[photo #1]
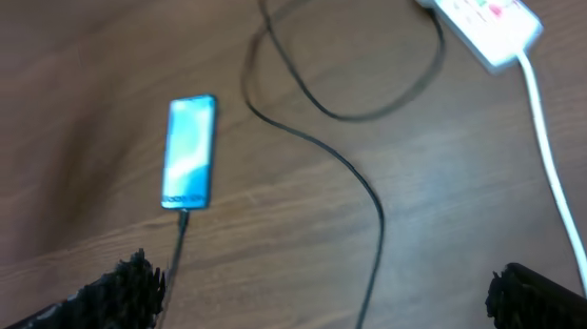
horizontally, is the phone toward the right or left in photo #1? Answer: Left.
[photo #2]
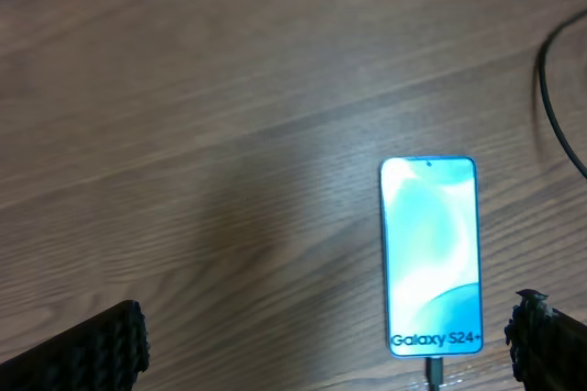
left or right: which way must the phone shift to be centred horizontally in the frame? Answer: Left.
